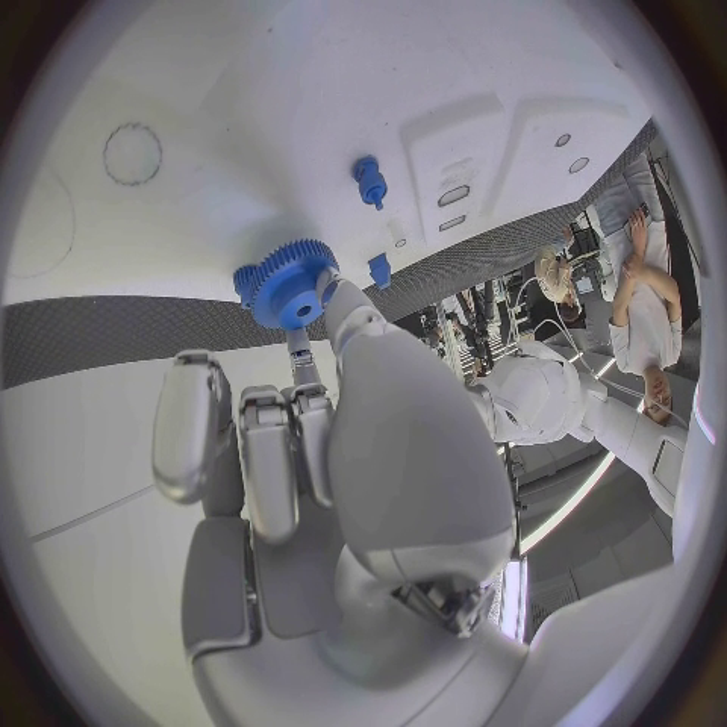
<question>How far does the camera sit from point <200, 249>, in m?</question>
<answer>Estimated at 0.093 metres.</answer>
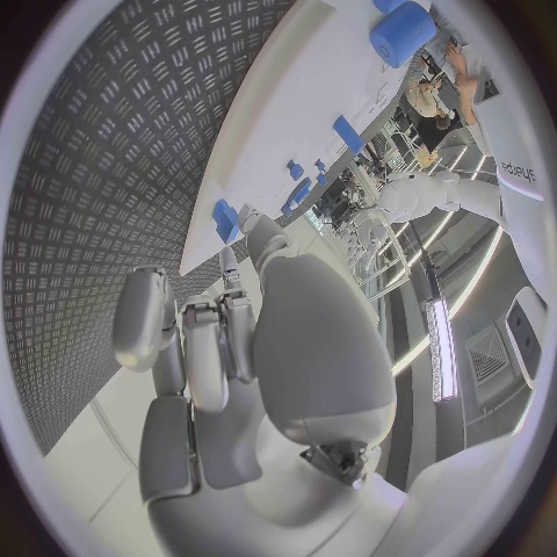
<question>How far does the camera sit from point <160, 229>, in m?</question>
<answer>Estimated at 0.099 metres.</answer>
